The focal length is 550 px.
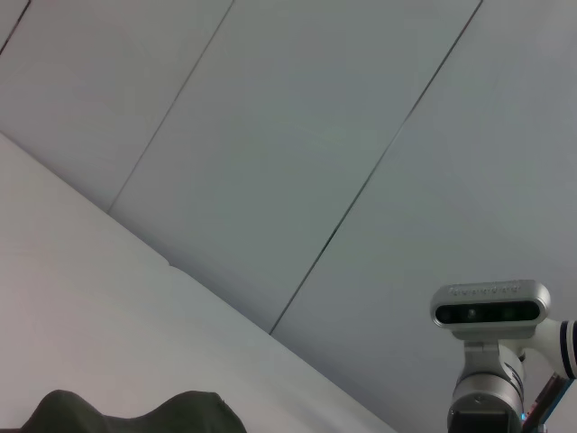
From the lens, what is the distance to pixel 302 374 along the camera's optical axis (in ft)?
2.671

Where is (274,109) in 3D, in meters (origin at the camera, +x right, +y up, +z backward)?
(-0.015, 0.201, -0.996)

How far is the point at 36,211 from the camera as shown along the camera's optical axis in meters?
0.809

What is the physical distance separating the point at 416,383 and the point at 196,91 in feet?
2.136

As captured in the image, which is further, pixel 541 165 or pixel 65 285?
pixel 541 165

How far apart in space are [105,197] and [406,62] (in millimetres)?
614

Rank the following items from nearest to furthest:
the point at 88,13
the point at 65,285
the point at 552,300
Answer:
the point at 65,285
the point at 552,300
the point at 88,13

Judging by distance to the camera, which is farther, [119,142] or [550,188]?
[119,142]

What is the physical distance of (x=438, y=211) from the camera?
90.3cm

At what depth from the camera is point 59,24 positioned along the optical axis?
3.701 feet

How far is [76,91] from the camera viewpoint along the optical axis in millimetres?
1109

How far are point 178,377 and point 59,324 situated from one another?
5.09 inches

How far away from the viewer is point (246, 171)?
1.000m

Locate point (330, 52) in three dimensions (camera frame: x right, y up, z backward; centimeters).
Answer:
(8.5, 29.7, -97.7)

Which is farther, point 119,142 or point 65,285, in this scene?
point 119,142

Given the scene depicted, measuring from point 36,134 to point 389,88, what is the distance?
0.706 meters

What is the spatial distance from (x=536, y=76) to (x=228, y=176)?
540 mm

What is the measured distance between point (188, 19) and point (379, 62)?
0.378 meters

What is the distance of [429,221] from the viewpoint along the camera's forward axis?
90.6 cm

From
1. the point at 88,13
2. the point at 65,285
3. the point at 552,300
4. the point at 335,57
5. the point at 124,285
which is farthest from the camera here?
the point at 88,13

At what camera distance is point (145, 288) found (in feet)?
2.522

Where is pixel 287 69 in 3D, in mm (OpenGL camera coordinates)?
(8, 272, -996)

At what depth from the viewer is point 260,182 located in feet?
3.253
